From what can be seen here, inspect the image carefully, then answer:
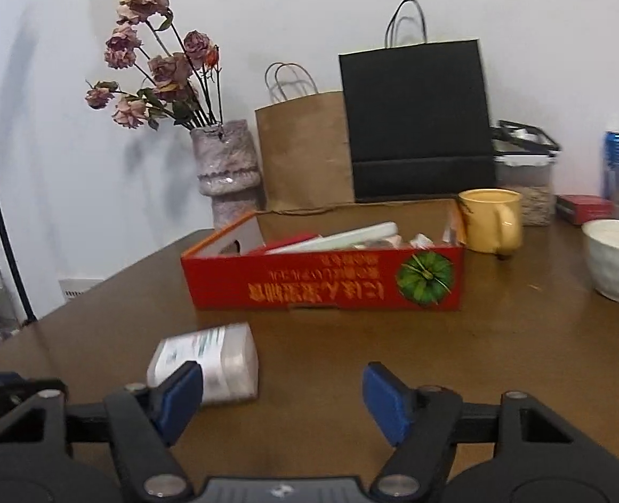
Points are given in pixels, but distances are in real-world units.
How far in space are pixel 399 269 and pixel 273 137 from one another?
0.509m

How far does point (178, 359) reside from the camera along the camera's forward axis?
29.2cm

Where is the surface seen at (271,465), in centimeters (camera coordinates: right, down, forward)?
(-2.4, 14.1, 23.3)

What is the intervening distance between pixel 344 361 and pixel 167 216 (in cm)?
83.2

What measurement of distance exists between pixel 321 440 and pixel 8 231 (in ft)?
5.763

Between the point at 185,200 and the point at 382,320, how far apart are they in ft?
2.432

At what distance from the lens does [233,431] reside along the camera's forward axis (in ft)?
0.884

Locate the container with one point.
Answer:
(210, 360)

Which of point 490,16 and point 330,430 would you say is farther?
point 490,16

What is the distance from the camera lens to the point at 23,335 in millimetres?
488

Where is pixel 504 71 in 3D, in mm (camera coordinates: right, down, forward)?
(376, -347, 641)

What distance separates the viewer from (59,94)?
1.030 metres

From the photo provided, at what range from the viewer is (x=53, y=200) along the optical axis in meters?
1.197

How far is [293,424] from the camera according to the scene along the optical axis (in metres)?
0.270

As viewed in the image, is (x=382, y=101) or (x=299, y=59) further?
(x=299, y=59)

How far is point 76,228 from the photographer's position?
1190 millimetres

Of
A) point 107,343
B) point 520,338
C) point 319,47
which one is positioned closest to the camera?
point 520,338

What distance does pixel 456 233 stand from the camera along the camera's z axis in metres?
0.413

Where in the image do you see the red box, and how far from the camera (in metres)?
(326, 275), 0.422 metres

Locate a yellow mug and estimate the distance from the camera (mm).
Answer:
(493,219), 510 mm
